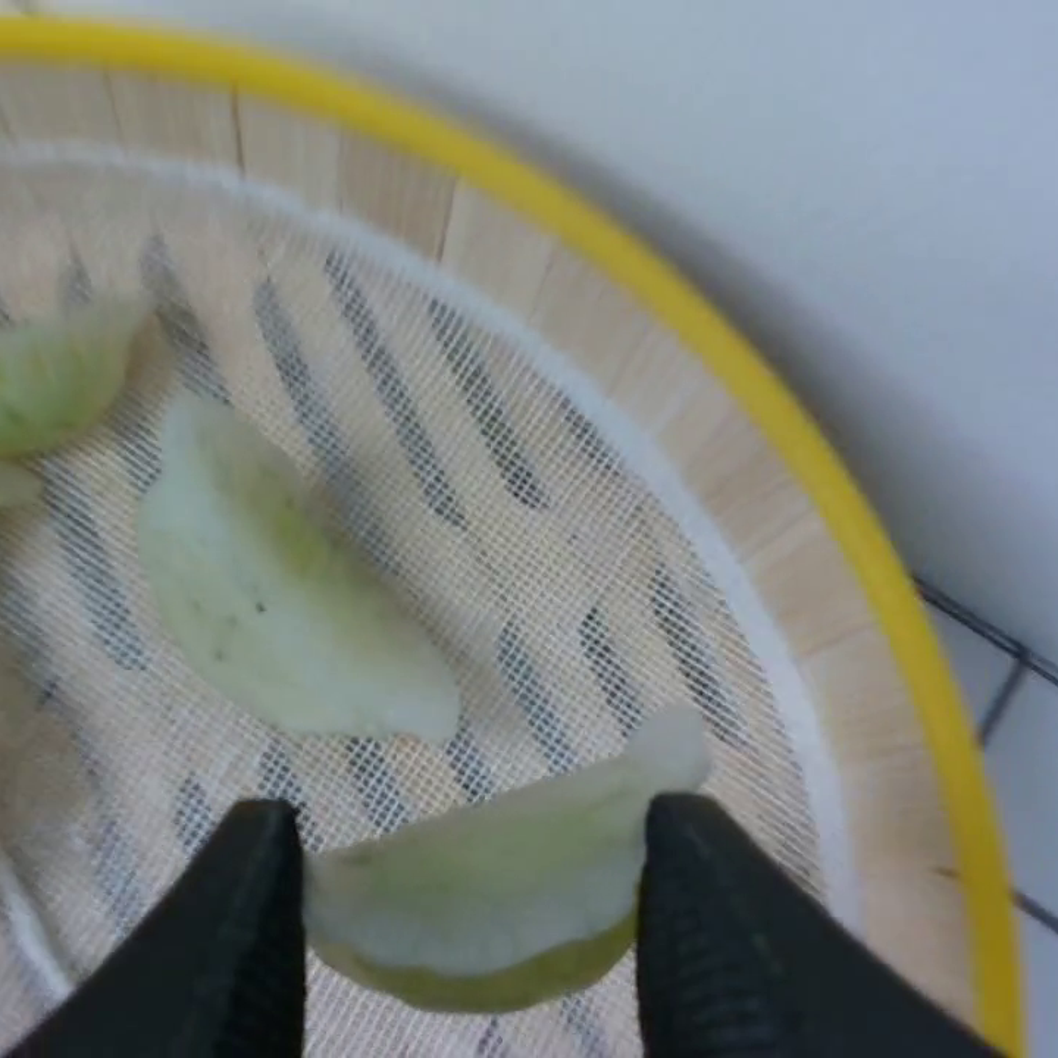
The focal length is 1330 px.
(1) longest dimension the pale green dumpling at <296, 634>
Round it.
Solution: 0.05 meters
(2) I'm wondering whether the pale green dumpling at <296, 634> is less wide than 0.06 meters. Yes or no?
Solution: yes
